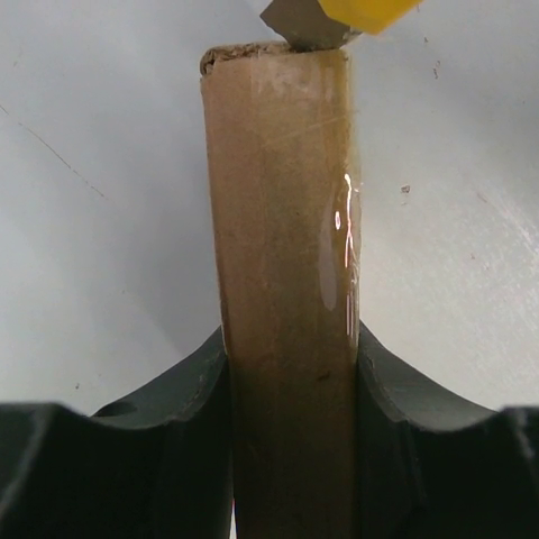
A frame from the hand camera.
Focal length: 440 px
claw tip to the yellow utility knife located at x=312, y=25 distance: 9 centimeters
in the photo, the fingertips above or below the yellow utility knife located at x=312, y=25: below
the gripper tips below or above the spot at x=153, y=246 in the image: below
